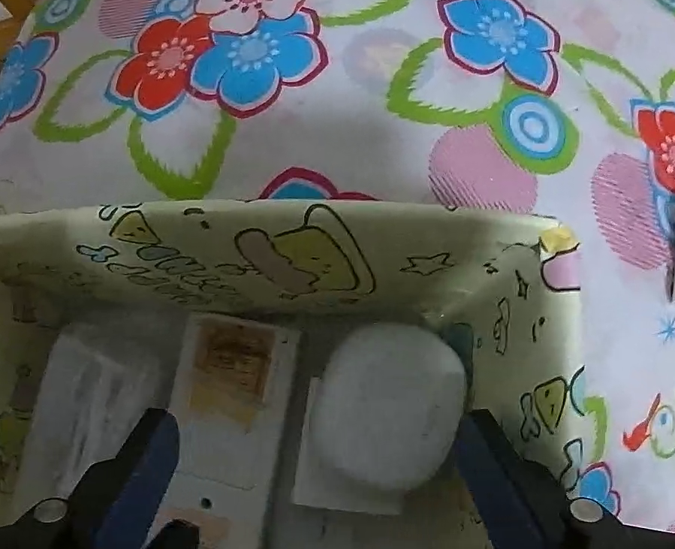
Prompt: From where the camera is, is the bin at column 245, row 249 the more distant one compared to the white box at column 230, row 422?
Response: no

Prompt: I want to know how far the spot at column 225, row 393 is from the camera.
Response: 157 millimeters

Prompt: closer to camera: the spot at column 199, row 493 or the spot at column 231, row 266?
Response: the spot at column 231, row 266

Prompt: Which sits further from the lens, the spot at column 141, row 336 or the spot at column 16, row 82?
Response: the spot at column 16, row 82

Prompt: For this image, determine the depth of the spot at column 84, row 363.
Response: 142 millimeters

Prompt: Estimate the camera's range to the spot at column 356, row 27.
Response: 228 millimeters

